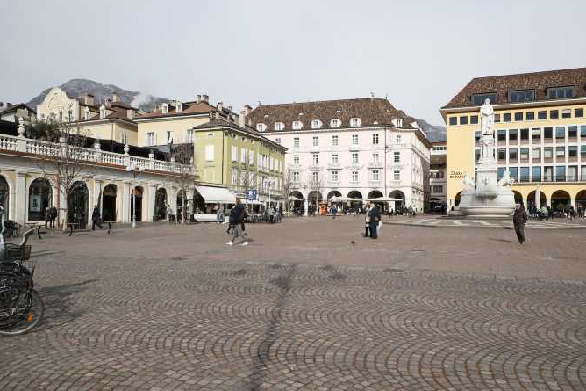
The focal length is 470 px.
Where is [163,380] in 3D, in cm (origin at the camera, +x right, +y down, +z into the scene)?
(-122, 174, 438)

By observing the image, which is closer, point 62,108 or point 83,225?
point 83,225

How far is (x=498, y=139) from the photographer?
229ft

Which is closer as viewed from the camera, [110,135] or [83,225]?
[83,225]

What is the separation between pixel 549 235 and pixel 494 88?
53.8m

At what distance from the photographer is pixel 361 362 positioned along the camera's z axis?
16.0ft

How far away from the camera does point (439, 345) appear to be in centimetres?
546

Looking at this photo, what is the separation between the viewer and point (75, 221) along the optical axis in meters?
28.6

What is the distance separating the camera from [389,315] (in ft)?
22.6

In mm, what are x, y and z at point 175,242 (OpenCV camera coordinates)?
(-5044, 2005, 20085)

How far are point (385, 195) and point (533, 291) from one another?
71.0 m

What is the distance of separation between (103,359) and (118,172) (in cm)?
3542

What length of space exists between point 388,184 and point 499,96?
21.6 m

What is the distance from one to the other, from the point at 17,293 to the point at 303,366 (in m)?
3.83

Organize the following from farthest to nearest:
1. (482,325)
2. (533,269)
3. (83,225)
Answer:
(83,225)
(533,269)
(482,325)

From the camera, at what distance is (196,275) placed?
10690 mm

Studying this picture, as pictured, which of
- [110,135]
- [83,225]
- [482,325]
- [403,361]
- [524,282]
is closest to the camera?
[403,361]

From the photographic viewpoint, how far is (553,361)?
4.94 m

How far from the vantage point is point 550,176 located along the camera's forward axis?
67.0 m

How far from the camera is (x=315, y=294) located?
8451 millimetres

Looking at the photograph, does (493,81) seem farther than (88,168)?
Yes

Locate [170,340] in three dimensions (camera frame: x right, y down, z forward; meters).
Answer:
(-1.47, 1.74, 5.61)

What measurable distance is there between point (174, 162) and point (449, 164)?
143ft
